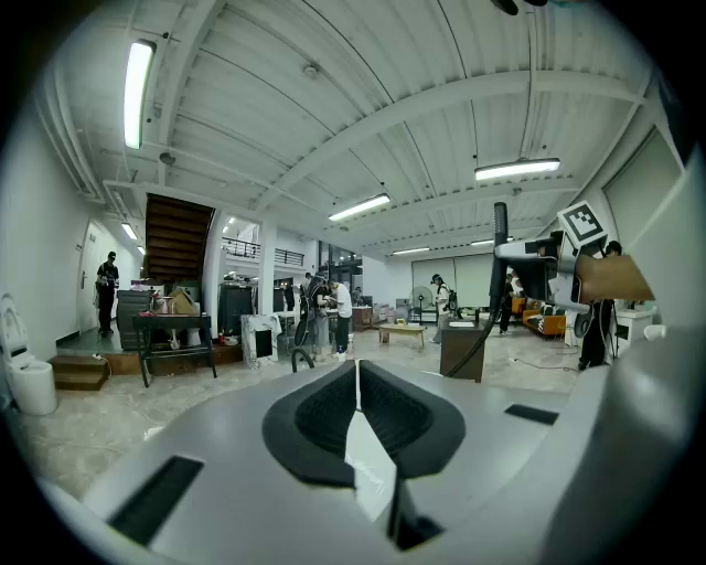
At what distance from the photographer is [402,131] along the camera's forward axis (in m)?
1.39

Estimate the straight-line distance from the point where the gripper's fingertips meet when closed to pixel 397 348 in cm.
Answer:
367.1

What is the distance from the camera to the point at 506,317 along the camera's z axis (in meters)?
3.06

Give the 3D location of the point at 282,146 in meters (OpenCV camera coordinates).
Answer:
(-0.823, -1.592, 1.548)

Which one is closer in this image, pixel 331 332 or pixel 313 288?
pixel 313 288

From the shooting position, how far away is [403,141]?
153.1cm

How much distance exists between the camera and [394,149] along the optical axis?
166.1cm

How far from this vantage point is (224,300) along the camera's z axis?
2451 mm

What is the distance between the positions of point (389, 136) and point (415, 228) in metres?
2.88

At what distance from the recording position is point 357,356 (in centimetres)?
291.6

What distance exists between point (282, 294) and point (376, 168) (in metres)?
2.94

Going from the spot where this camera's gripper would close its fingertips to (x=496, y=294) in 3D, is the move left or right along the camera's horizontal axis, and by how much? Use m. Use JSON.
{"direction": "right", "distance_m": 0.244}

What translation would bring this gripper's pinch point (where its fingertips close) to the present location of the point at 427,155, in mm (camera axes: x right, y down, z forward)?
(922, -1643, 1577)

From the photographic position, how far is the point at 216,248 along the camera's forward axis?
240.4 centimetres

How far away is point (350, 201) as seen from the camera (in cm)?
288.0

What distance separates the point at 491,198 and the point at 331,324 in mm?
3932

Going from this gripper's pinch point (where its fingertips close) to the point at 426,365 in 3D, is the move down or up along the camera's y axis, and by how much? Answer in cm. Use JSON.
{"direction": "down", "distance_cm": 130.0}

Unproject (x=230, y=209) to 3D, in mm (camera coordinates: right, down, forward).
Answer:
(-2132, -1258, 2363)

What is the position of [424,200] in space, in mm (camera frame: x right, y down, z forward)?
(1293, -1485, 2724)

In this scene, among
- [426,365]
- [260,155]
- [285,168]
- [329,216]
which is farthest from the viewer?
[329,216]

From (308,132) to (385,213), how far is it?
2.13 metres

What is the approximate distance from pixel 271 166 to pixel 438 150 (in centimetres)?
215.0

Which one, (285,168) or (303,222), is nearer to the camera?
(285,168)

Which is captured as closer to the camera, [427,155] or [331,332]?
[427,155]

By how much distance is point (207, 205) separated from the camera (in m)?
2.12

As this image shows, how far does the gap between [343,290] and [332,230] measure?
6.288 feet

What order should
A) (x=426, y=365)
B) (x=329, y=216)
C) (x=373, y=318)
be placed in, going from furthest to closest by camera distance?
1. (x=373, y=318)
2. (x=329, y=216)
3. (x=426, y=365)
